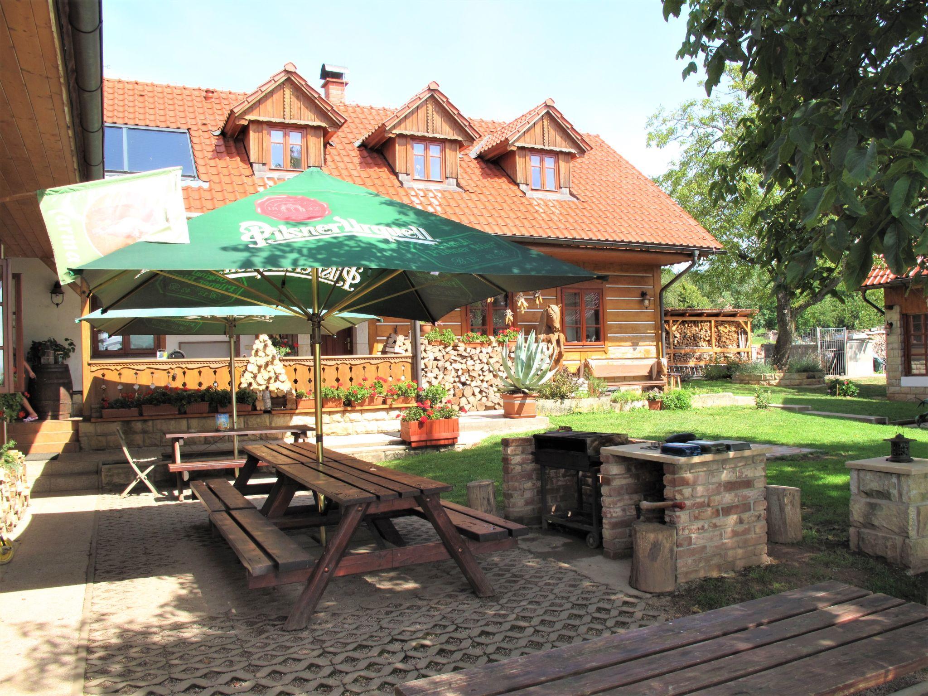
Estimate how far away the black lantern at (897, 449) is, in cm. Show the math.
Edges: (884, 439), (914, 439)
True size: about 19.9 cm
Size in pixels = 914 - 884 = 30 px
Focal length: about 710 px
Depth = focal length * true size / size in pixels = 710 * 19.9 / 30 = 471.0 cm
